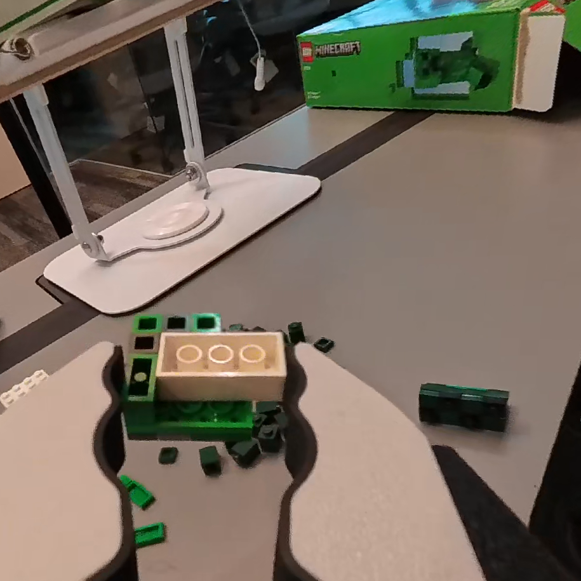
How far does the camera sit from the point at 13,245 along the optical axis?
258.4 cm

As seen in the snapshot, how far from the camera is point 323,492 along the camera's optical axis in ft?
0.263

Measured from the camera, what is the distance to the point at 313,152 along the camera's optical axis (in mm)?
551

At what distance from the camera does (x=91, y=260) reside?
1.463ft

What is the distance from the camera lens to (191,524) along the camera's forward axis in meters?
0.197

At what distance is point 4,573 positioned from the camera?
58mm

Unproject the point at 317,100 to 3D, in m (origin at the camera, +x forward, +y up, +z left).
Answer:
(0.669, 0.213, -0.022)

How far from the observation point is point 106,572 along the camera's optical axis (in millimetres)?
60

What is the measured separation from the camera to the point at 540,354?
0.252 meters

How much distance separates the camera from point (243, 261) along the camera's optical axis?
0.389m
